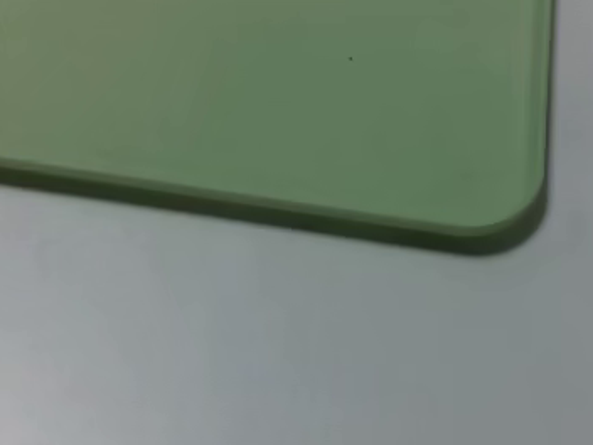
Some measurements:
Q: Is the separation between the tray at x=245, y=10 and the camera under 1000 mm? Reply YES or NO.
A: YES
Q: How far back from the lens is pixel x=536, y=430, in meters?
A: 0.355 m
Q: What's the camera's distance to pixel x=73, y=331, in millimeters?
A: 369 mm
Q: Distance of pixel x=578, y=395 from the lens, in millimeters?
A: 362 mm
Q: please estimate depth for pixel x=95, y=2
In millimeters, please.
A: 446 mm
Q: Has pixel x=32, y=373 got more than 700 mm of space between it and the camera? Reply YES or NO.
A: NO
